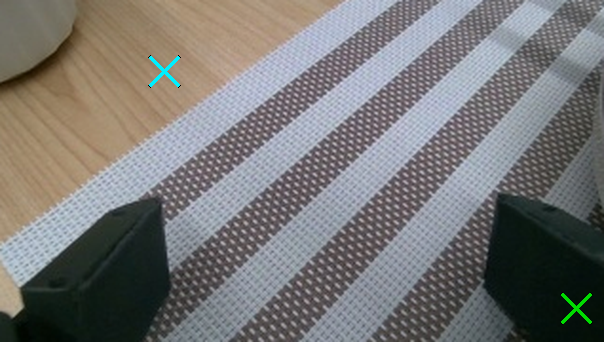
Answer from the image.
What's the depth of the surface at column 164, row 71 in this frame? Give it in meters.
0.137 m
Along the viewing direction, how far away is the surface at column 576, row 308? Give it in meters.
0.066 m
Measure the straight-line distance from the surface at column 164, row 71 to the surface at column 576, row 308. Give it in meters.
0.127 m
